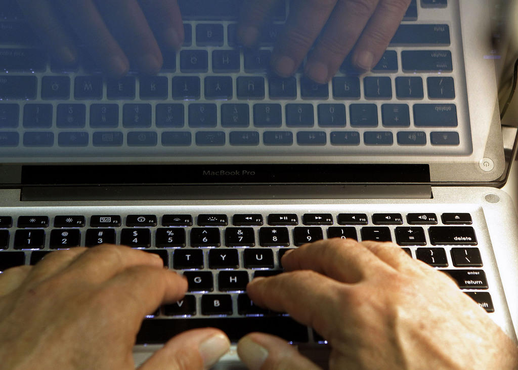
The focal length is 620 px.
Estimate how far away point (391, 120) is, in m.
0.36
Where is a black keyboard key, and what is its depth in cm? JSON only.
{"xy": [224, 324], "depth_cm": 31.0}
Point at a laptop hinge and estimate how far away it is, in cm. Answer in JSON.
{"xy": [222, 194], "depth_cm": 36.0}
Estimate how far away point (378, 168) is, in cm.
36.3
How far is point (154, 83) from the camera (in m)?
0.35
